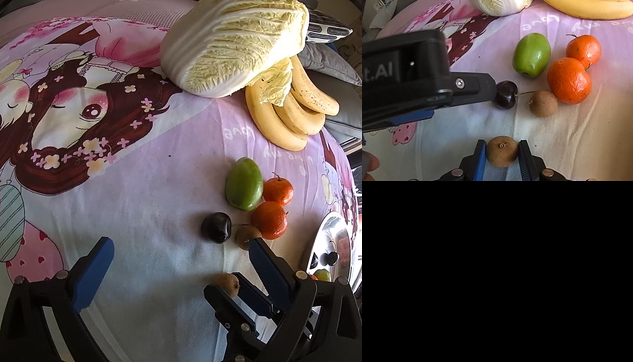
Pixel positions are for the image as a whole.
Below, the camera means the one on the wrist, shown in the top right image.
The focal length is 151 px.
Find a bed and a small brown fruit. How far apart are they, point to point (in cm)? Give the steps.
Bed: pixel (583, 127), depth ~ 11.1 cm
Small brown fruit: pixel (501, 152), depth ~ 10.9 cm
Difference across the image ~ 7.0 cm
Depth difference = 11.1 - 10.9 = 0.2 cm
Distance = sqrt(difference across the image**2 + depth difference**2) = sqrt(7.0**2 + 0.2**2) = 7.0 cm
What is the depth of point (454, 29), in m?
0.263
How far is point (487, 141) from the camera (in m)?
0.138
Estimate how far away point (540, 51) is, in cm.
13.1
